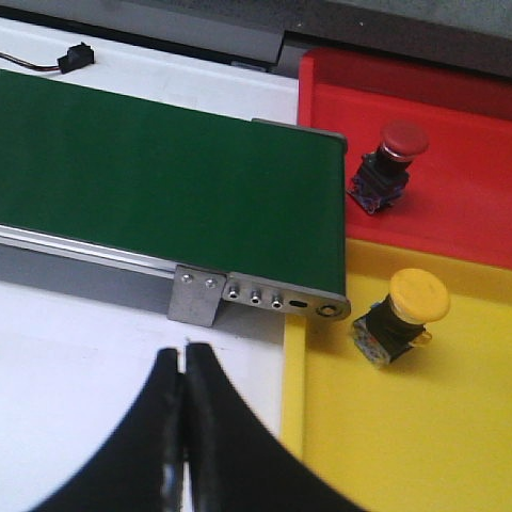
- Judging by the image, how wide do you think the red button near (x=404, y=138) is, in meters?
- Roughly 0.035 meters.
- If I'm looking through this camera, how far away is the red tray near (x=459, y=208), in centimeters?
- Roughly 48.1 centimeters.
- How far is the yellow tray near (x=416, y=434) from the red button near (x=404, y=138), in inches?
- Roughly 8.6 inches.
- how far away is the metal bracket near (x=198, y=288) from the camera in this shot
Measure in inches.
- Roughly 13.6 inches.
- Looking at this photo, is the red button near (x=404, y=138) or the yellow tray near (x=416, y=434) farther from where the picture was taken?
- The red button.
